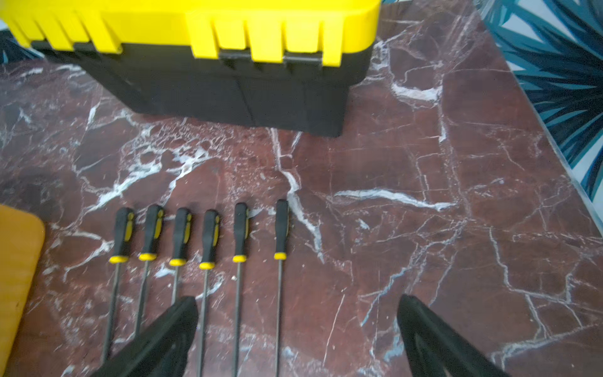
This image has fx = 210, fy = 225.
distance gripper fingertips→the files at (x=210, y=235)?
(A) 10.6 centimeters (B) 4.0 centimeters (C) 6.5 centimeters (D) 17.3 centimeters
D
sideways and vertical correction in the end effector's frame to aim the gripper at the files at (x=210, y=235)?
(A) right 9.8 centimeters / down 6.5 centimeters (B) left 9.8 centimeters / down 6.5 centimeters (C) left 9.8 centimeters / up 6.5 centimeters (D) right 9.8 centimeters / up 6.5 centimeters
B
